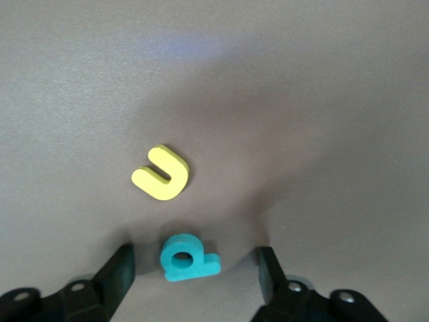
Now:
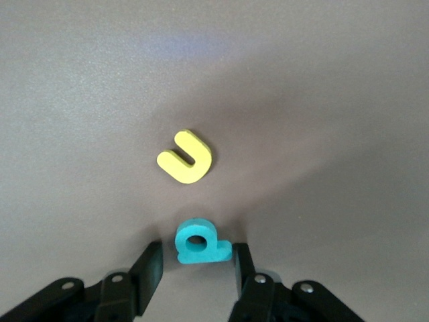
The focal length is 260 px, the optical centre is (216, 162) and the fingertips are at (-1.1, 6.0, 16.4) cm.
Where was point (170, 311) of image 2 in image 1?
out of view
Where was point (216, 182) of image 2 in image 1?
[195, 195]
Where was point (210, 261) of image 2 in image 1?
[198, 277]
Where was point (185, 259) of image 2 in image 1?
[172, 277]
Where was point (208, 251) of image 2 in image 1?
[195, 266]
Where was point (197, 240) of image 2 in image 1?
[182, 256]
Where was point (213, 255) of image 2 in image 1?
[200, 270]
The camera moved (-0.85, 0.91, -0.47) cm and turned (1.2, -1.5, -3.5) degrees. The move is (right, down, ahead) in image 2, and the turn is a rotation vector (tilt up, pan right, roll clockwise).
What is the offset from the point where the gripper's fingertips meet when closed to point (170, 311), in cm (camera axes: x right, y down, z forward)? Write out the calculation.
In image 1: out of view, so can't triangulate
Depth ~ 16.4 cm
Right of the camera = (x - centre x) * depth / focal length = (170 - 216) * 16.4 / 260 = -2.9 cm
Down from the camera = (y - centre y) * depth / focal length = (311 - 162) * 16.4 / 260 = 9.4 cm
Offset = (right, down, depth) - fingertips = (-2.9, 9.4, 16.4) - (-1.1, 6.0, 16.4) = (-1.8, 3.4, 0.0) cm
Would the fingertips close on that exact spot? no
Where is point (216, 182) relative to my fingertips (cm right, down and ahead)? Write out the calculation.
In image 1: (195, 195)
Lens distortion: small
Without the rotation = (195, 195) rotated by (-1.2, 1.5, 3.5) degrees = (200, 199)
Parallax in y = 199 - 182 = 17 px
Pixels from centre = 199 - 162 = 37 px
Depth = (focal length * move down - pixels from centre * move ahead) / parallax = (260 * 0.91 - 37 * (-0.47)) / 17 = (236.6 - (-17.39)) / 17 = 253.99 / 17 = 14.9 cm
Right of the camera = (x - centre x) * depth / focal length = (216 - 216) * 14.9 / 260 = 0.0 cm
Down from the camera = (y - centre y) * depth / focal length = (182 - 162) * 14.9 / 260 = 1.1 cm
Offset = (right, down, depth) - fingertips = (0.0, 1.1, 14.9) - (-1.1, 6.0, 16.4) = (1.1, -4.9, -1.5) cm
Would the fingertips close on that exact spot? no
